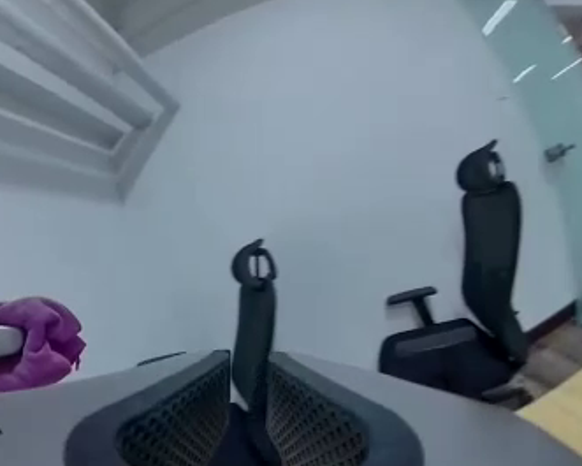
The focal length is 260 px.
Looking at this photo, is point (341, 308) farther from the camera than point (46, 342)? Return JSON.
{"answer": true}
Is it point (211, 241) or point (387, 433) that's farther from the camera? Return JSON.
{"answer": "point (211, 241)"}
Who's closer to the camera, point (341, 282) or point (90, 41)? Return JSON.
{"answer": "point (90, 41)"}
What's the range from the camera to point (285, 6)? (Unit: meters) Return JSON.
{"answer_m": 1.35}
